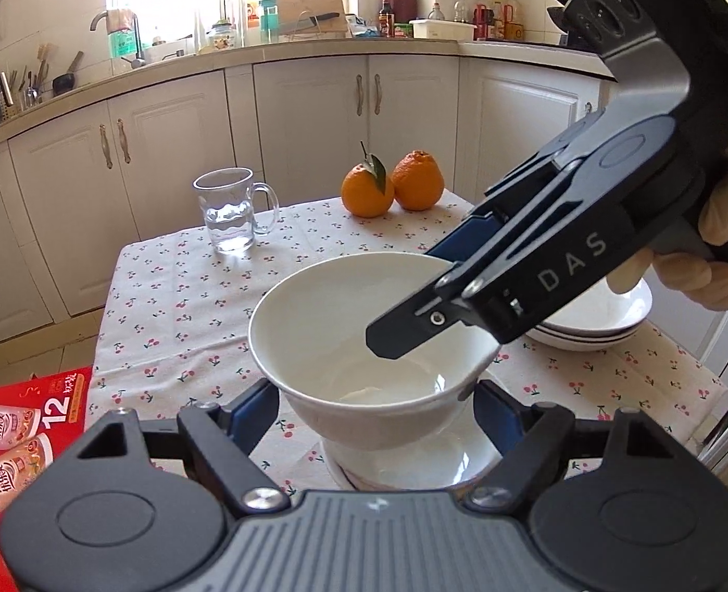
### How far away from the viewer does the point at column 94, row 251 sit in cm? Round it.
It's 106 centimetres away.

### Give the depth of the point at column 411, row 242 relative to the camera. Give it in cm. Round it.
The camera is 51 centimetres from the point at column 411, row 242.

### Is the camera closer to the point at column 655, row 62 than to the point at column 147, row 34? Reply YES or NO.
YES

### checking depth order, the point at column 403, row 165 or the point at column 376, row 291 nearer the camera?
The point at column 376, row 291, by the look of it.

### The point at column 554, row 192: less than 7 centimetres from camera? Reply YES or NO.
NO

